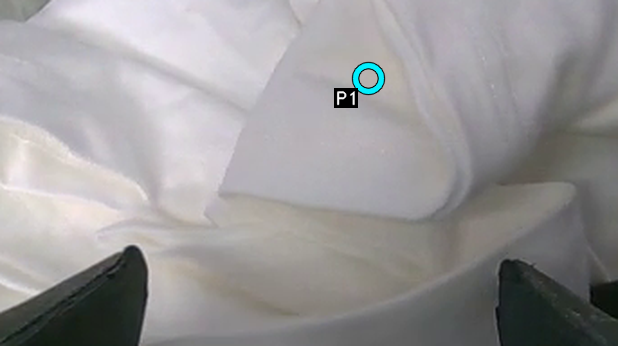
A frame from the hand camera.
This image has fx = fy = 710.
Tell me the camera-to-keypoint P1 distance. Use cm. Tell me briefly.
From the lens, keypoint P1 is about 16.5 centimeters away.
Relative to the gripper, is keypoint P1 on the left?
no
